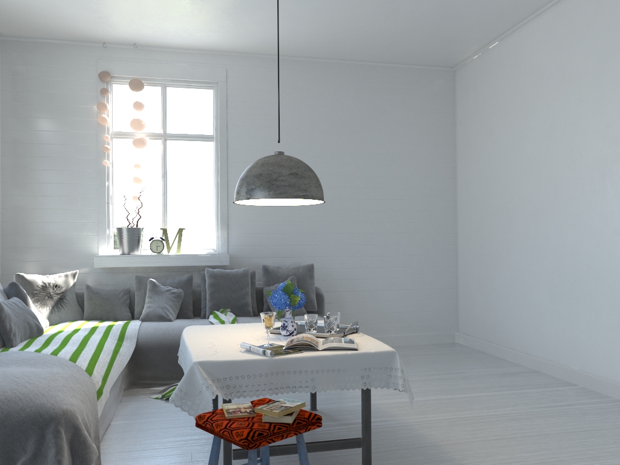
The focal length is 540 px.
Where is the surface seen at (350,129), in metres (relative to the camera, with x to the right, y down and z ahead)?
(0.52, -1.45, 6.91)

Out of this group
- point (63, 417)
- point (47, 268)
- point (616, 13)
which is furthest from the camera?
point (47, 268)

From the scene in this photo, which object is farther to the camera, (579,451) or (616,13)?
(616,13)

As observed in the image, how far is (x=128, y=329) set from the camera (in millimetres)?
5182

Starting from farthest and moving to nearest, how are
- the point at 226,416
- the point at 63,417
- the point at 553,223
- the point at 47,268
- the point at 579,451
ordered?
the point at 47,268 > the point at 553,223 > the point at 579,451 > the point at 63,417 > the point at 226,416

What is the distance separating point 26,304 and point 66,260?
1.53 meters

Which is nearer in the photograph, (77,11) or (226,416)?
(226,416)

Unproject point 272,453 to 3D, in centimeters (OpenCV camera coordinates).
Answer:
(-20, 113, 286)

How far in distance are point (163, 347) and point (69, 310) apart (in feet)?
4.26

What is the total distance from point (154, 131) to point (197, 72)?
88 cm

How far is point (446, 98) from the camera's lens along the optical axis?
23.7 feet

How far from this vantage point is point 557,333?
17.2ft

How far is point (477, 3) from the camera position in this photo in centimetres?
528

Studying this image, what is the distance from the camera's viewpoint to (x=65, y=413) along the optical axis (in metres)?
2.86

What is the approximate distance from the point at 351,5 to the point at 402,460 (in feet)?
13.8

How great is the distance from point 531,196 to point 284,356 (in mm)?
3874

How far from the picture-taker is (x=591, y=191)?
4795 mm

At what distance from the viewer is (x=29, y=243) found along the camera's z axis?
6054 mm

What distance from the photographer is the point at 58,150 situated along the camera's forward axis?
6131mm

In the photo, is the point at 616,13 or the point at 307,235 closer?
the point at 616,13

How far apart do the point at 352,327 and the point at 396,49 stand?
4.08 m

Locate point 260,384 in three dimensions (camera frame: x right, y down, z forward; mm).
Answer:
(-256, 736, 2784)

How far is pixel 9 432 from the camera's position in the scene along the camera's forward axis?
275 cm
